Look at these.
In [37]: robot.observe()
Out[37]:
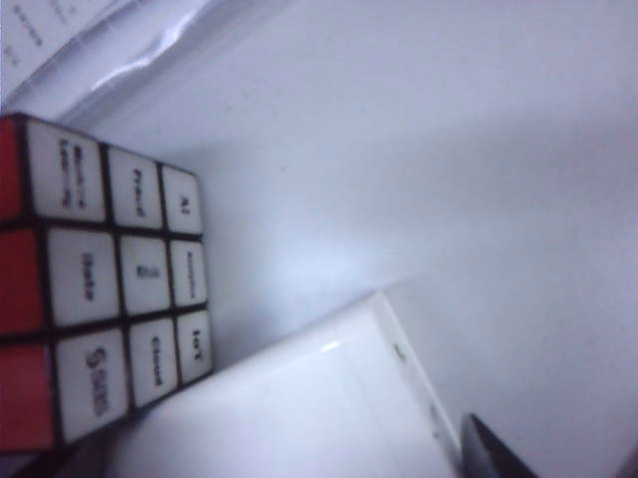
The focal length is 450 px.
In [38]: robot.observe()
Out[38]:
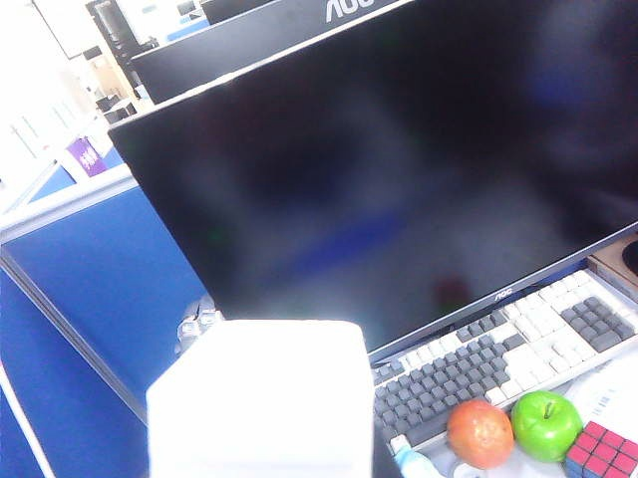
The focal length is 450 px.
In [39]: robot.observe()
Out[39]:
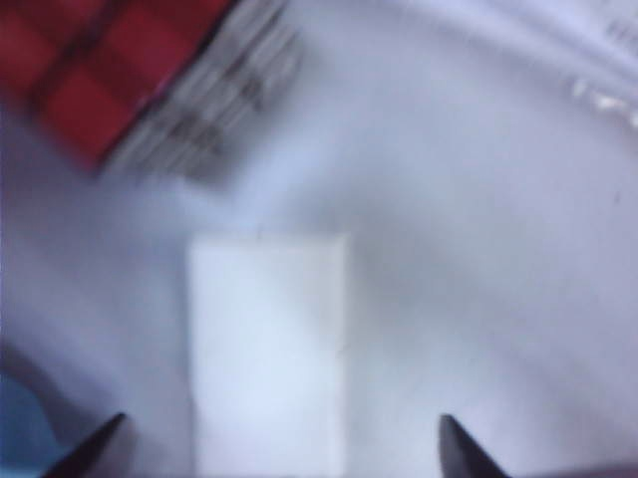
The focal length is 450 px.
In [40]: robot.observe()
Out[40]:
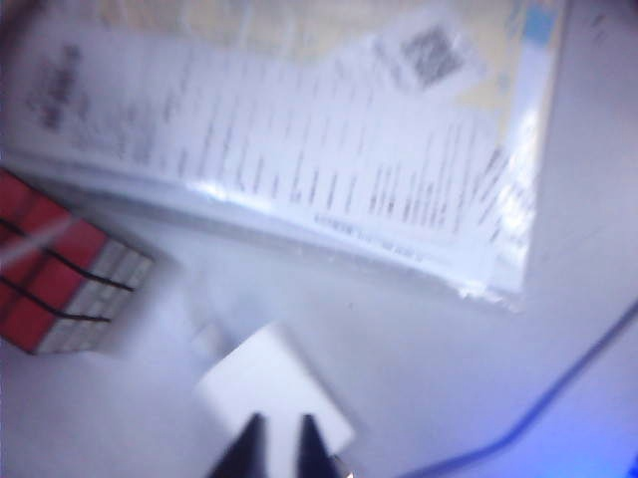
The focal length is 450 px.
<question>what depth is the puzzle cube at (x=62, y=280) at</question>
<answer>About 18.8 cm from the camera.</answer>
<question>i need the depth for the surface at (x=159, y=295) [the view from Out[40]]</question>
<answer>Roughly 24.5 cm from the viewpoint.</answer>
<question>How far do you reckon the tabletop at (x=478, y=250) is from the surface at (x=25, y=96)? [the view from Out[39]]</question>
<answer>I'd say 12.8 cm.</answer>
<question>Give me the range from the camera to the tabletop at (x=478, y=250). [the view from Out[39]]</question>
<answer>14.7 cm or so.</answer>
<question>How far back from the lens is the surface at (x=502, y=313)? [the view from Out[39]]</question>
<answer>Roughly 14.9 cm.</answer>
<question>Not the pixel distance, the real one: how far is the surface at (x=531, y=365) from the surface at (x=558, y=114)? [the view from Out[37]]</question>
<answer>Estimated: 6.2 cm.</answer>
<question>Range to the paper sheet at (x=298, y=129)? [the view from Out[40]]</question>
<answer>It's roughly 25.3 cm from the lens.</answer>
